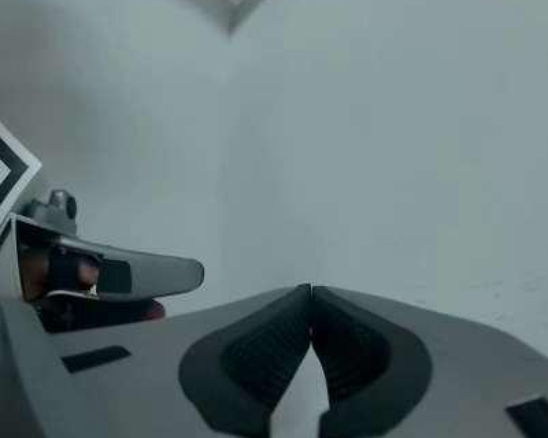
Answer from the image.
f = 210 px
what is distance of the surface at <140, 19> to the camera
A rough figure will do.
About 12 inches.
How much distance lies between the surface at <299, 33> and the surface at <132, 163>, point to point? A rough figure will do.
About 18 inches.
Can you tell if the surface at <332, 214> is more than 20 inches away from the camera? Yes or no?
No.
